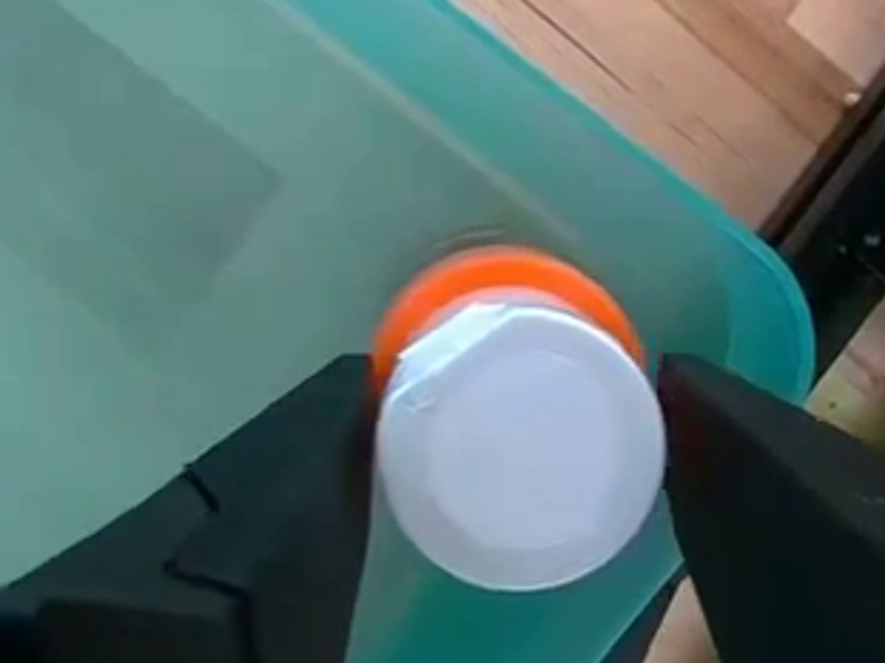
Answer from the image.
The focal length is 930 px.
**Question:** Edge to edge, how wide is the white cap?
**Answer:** 2.9 centimeters

